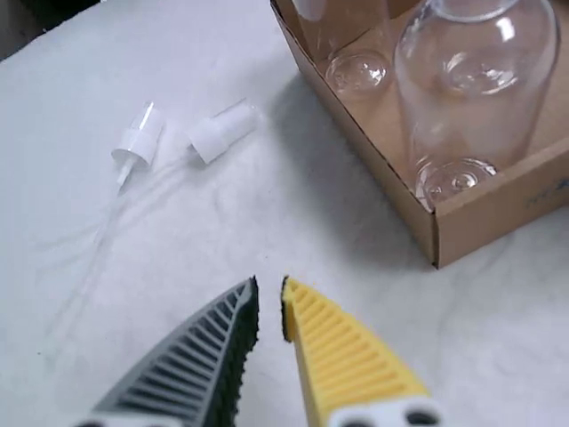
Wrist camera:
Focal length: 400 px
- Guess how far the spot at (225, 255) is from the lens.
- ~222 millimetres
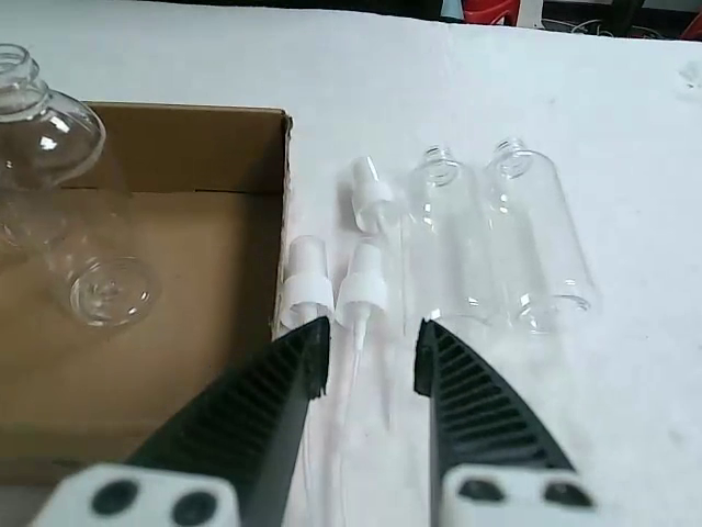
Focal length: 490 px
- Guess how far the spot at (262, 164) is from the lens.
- ~290 millimetres
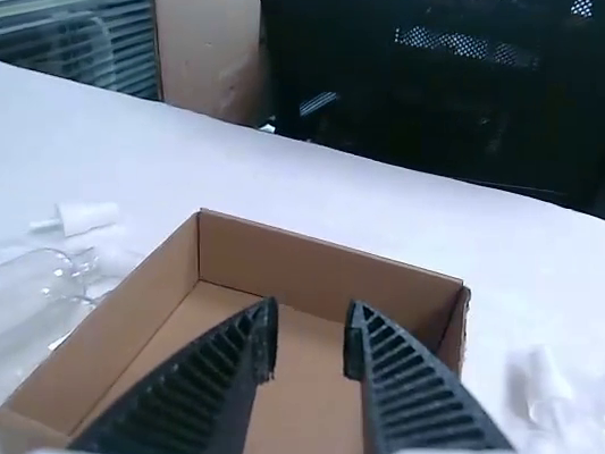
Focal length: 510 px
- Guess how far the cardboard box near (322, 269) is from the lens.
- ~306 millimetres
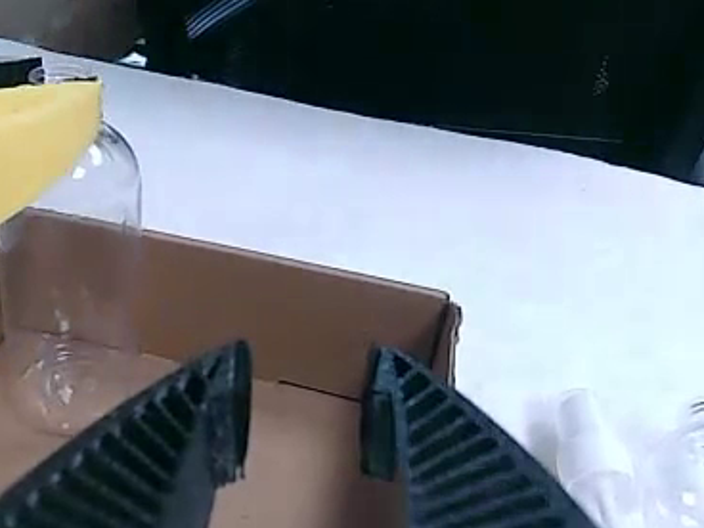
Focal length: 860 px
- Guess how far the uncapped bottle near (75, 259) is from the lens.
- ~276 millimetres
